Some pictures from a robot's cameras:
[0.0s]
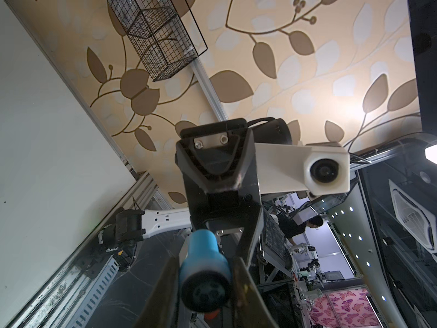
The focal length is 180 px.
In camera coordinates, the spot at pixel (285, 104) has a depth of 0.603 m.
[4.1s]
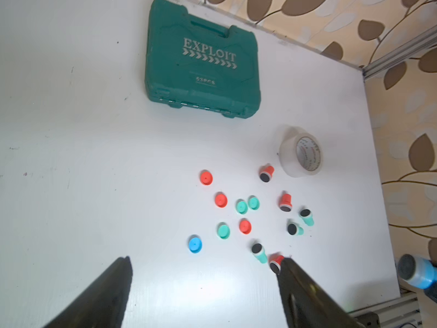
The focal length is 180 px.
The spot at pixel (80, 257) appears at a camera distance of 0.270 m.
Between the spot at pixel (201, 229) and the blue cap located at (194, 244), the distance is 0.028 m.
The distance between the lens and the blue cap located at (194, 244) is 0.349 m.
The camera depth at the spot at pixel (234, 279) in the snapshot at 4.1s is 0.371 m.
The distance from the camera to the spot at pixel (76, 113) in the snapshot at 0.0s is 0.567 m.
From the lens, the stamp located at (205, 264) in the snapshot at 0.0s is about 0.077 m away.
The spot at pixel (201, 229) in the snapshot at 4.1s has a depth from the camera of 0.360 m.
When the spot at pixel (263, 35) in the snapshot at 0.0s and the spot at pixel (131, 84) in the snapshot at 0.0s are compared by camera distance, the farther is the spot at pixel (131, 84) in the snapshot at 0.0s.
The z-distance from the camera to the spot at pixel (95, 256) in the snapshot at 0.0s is 0.469 m.
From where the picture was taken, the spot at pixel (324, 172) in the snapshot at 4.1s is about 0.534 m away.
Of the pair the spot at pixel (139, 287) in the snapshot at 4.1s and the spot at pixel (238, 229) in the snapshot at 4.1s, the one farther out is the spot at pixel (238, 229) in the snapshot at 4.1s.
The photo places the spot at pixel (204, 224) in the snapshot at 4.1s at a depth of 0.364 m.
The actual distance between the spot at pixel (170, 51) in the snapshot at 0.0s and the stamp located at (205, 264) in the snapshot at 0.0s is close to 0.620 m.
